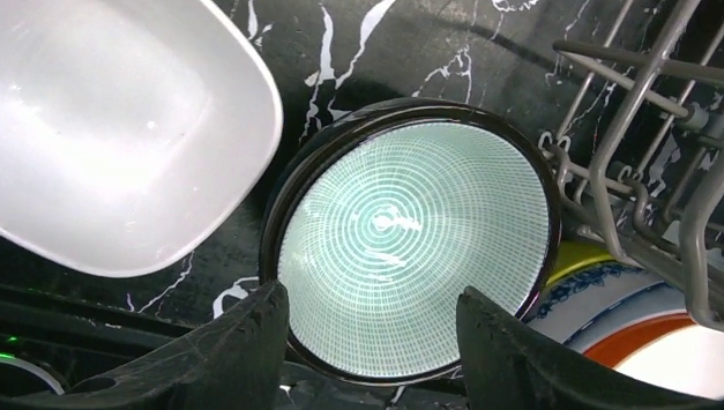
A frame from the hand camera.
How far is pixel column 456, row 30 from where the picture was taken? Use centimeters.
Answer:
22.8 cm
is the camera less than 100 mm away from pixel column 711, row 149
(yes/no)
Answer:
no
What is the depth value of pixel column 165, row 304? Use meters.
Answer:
0.245 m
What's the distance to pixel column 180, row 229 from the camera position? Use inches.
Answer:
7.4 in
